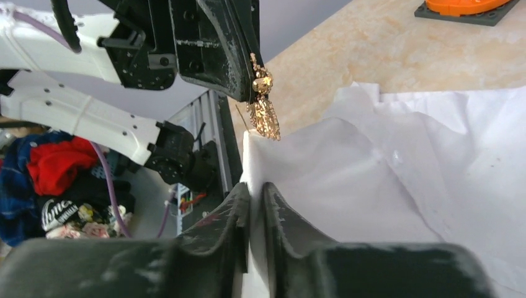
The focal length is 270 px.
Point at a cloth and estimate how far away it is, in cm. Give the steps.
Location: (66, 158)
Opposite edges: (56, 143), (70, 186)
Apparent span = √((70 − 56)² + (186 − 143)²) = 45 px
Actual span ≈ 10.5 cm
Distance = focal length × actual span / apparent span = 270 × 10.5 / 45 = 63.0 cm
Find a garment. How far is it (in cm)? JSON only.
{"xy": [20, 229], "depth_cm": 64.0}
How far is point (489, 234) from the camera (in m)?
0.267
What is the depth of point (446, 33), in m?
0.420
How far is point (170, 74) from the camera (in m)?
0.286
